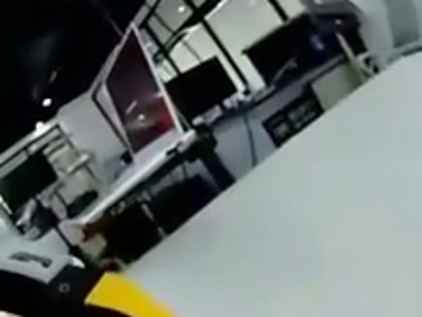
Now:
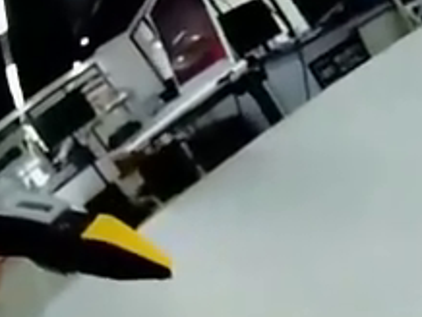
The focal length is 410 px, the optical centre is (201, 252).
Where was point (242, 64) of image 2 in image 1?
[191, 134]
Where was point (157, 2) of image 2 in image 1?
[113, 69]
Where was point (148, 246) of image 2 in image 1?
moved
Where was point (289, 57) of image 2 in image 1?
[239, 119]
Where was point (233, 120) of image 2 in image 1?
[191, 182]
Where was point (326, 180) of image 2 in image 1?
[262, 251]
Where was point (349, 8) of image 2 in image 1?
[302, 64]
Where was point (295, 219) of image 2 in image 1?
[232, 290]
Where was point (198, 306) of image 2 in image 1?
out of view
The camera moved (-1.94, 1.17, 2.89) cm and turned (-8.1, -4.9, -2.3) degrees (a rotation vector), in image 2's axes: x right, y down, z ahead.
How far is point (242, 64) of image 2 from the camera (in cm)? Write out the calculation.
In image 1: (191, 134)
Lens distortion: too large to triangulate
Estimated depth ≈ 63.1 cm
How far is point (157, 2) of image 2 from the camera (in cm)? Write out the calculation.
In image 1: (113, 69)
Lens distortion: too large to triangulate
Estimated depth ≈ 78.0 cm
